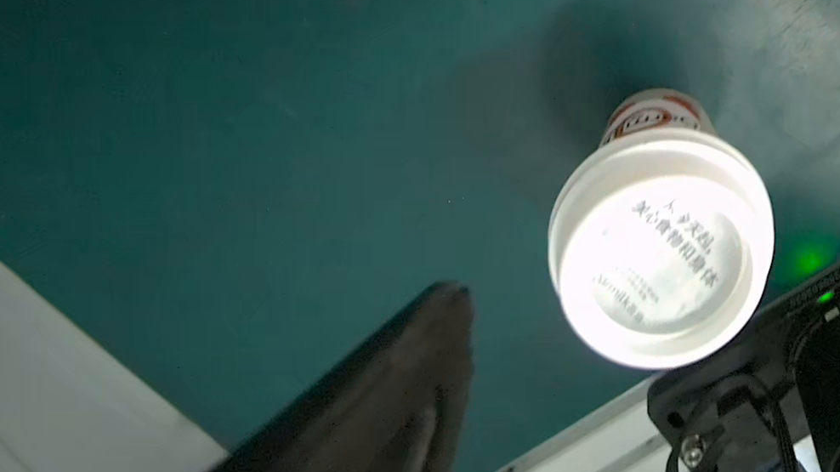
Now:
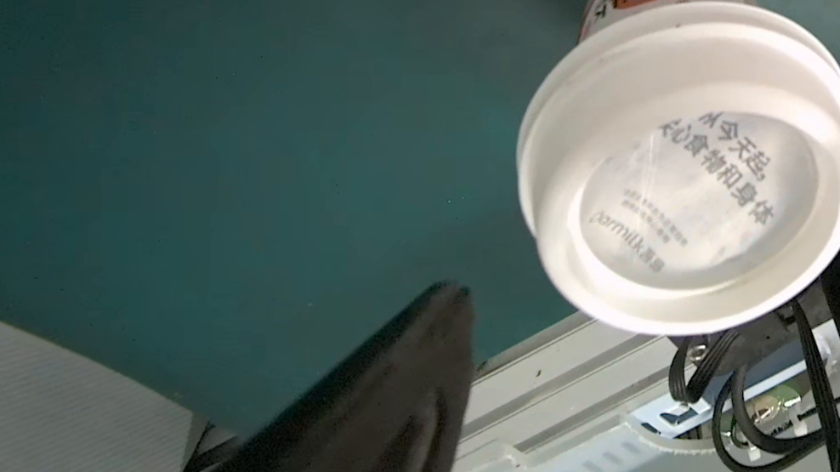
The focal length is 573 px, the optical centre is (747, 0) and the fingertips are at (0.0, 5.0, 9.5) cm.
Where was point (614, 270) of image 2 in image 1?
[611, 318]
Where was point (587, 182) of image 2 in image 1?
[590, 251]
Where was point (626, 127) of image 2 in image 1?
[610, 208]
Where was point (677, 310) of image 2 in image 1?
[654, 350]
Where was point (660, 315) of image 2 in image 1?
[643, 352]
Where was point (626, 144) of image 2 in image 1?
[613, 222]
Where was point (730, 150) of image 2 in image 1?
[686, 230]
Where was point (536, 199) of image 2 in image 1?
[554, 256]
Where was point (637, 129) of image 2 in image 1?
[618, 211]
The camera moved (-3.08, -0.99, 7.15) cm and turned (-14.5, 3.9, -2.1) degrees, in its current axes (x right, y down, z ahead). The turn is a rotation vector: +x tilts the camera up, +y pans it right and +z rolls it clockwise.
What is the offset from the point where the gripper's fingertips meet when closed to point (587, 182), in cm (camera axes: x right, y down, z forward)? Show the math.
In image 1: (590, 251)
Lens distortion: small, but non-square pixels can throw off triangulation
Estimated depth: about 9.5 cm
Right of the camera: about -2.7 cm
Down from the camera: about 2.8 cm
From the fingertips = (right, down, depth) - fingertips = (-2.7, 2.8, 9.5) - (0.0, 5.0, 9.5) = (-2.7, -2.2, 0.0) cm
Between the fingers? no
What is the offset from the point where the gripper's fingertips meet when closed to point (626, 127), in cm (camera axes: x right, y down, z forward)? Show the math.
In image 1: (610, 208)
Lens distortion: small, but non-square pixels can throw off triangulation
Estimated depth: about 9.1 cm
Right of the camera = (x - centre x) * depth / focal length = (626 - 747) * 9.1 / 573 = -1.9 cm
Down from the camera = (y - centre y) * depth / focal length = (127 - 0) * 9.1 / 573 = 2.0 cm
From the fingertips = (right, down, depth) - fingertips = (-1.9, 2.0, 9.1) - (0.0, 5.0, 9.5) = (-1.9, -3.0, -0.4) cm
Between the fingers? no
